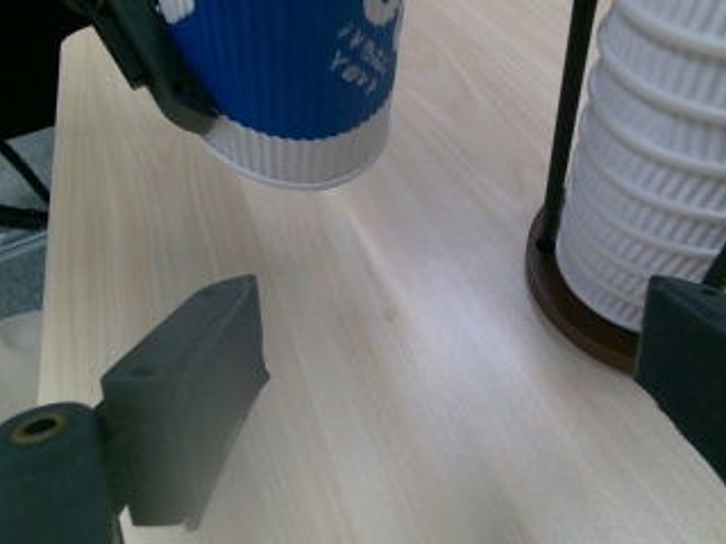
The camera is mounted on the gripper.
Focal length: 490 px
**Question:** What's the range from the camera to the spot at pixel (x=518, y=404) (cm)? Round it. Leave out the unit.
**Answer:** 18

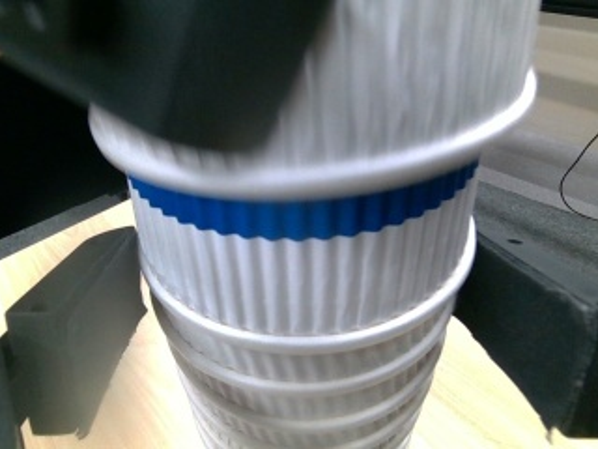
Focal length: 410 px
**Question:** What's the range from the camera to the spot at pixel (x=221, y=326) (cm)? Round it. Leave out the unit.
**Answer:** 6

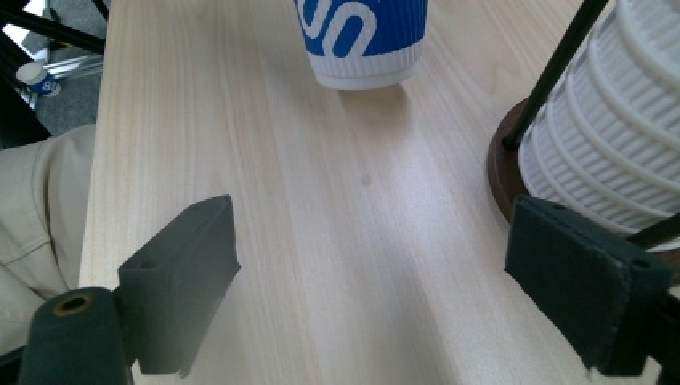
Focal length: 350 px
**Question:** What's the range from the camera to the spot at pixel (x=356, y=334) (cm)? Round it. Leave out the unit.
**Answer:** 15

